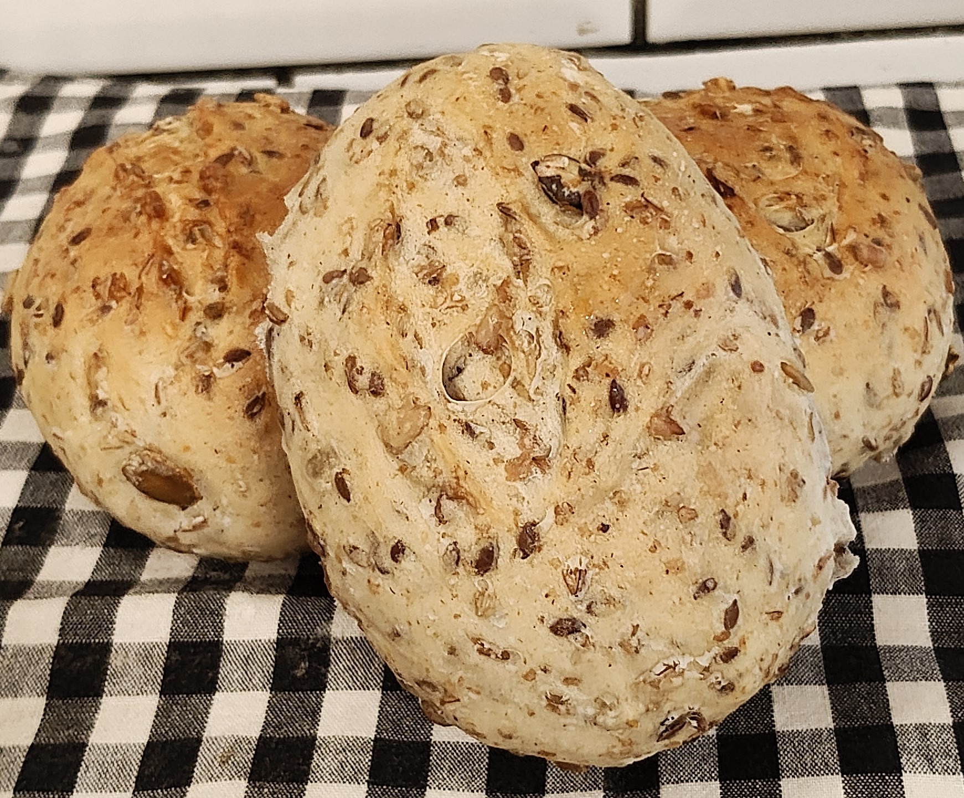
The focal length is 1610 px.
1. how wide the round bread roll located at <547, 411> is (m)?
0.085
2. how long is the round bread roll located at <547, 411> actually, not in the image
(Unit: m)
0.120
